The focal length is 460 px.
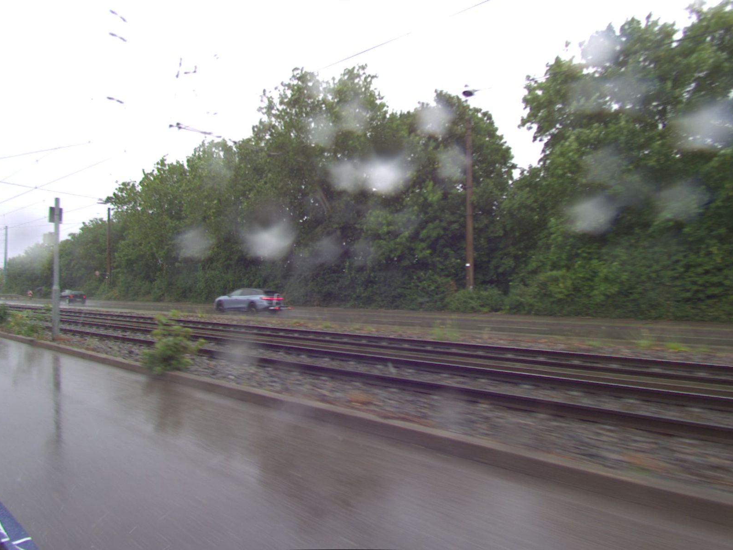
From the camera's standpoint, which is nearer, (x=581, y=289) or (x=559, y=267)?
(x=581, y=289)

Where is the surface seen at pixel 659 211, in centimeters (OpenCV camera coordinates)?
(1591, -335, 2556)

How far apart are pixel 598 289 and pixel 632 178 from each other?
17.7 ft

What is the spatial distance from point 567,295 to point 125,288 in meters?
48.7

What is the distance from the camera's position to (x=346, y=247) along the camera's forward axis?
3294cm

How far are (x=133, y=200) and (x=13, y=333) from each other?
37.8 m

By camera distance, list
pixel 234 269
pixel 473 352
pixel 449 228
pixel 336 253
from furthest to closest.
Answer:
pixel 234 269
pixel 336 253
pixel 449 228
pixel 473 352

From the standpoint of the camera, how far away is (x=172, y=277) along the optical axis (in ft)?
155

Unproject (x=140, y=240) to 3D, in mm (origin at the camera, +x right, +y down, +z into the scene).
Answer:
(-23822, -3500, 47112)

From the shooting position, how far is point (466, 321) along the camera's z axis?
23.9 m

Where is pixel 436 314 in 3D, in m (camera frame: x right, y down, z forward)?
(4.35, 2.37, 28.61)

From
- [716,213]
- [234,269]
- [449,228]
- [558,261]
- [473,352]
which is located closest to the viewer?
[473,352]

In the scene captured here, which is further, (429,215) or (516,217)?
(429,215)

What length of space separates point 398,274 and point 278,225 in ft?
33.4

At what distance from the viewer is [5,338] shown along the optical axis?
12324mm

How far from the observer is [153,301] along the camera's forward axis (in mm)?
48859

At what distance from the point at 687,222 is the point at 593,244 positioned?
14.2 ft

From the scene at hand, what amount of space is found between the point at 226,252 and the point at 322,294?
12780mm

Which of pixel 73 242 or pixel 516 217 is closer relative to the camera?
pixel 516 217

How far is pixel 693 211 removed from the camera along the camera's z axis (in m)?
20.7

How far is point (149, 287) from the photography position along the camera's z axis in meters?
50.5

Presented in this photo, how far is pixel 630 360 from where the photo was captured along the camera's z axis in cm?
899

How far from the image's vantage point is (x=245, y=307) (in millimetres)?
26514
